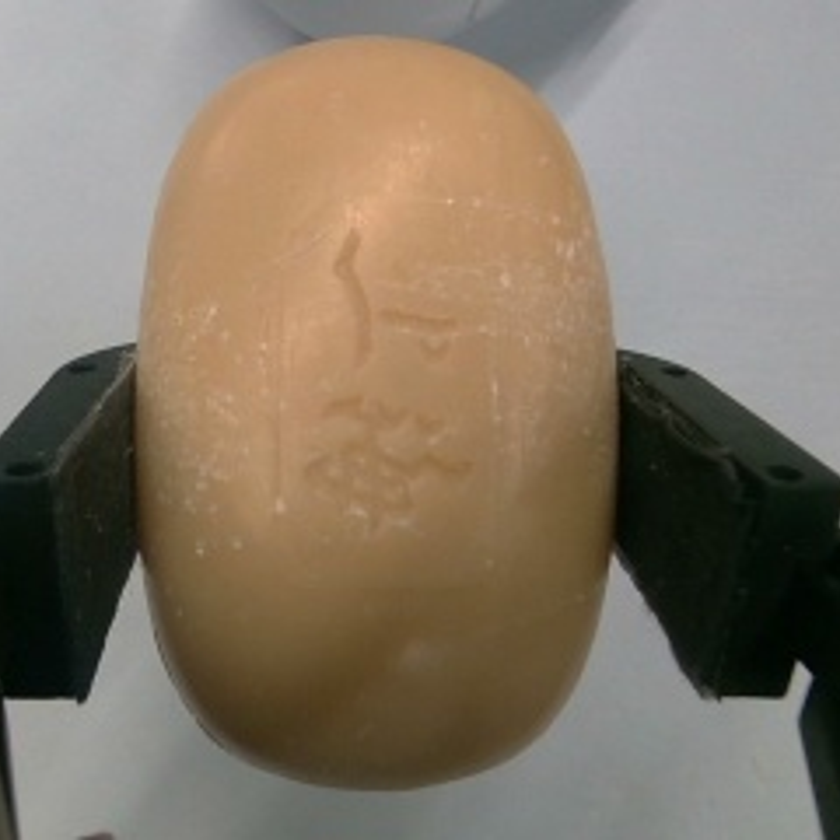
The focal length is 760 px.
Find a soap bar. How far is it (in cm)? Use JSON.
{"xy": [376, 358], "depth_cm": 8.1}
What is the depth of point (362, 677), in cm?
8.3
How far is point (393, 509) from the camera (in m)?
0.081
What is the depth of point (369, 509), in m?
0.081
